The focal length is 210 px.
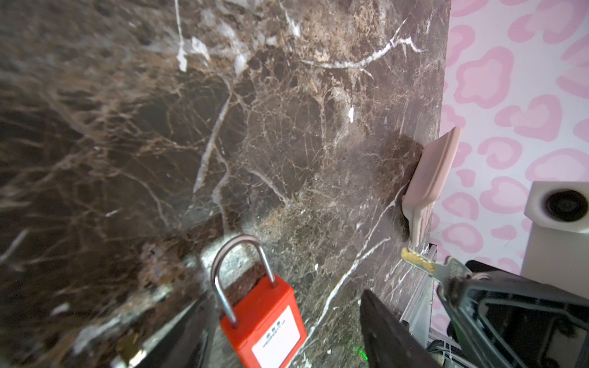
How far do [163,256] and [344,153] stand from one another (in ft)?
0.46

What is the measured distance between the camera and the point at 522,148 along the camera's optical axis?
0.36m

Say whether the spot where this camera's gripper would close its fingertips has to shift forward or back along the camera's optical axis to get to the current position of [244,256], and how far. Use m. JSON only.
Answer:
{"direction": "forward", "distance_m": 0.023}

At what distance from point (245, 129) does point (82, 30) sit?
0.06 meters

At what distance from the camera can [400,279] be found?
339 mm

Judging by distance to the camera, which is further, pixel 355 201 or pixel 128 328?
pixel 355 201

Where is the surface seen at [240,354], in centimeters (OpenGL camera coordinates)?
(-2.2, -7.7, -10.0)

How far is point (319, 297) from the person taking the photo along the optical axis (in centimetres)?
17.8

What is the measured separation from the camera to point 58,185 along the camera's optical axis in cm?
6.4

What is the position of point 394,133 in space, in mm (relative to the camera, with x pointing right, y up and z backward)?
(124, 54, -235)

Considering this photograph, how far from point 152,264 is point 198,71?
0.256 ft

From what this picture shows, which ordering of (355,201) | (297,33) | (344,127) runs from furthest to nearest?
(355,201) → (344,127) → (297,33)

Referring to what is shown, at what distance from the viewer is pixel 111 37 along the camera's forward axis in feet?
0.22

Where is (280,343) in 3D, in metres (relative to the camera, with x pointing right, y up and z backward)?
(-0.003, -0.086, -0.119)

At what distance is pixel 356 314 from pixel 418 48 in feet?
1.00

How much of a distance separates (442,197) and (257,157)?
52.3cm

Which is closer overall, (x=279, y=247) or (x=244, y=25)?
(x=244, y=25)

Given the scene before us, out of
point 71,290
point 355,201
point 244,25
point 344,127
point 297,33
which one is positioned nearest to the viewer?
point 71,290

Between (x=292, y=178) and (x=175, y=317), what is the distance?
9.1 centimetres

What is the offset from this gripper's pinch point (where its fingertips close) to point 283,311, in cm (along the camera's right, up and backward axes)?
(-0.1, -1.7, -2.2)

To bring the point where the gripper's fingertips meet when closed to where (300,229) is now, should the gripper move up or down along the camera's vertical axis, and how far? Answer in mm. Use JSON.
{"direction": "up", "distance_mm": 20}

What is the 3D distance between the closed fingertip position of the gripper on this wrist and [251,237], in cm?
3.5

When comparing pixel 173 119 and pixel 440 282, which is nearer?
pixel 173 119

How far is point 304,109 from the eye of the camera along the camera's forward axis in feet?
0.43

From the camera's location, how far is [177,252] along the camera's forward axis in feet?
0.30

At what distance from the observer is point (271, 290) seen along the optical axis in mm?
120

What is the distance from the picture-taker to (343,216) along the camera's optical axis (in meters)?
0.18
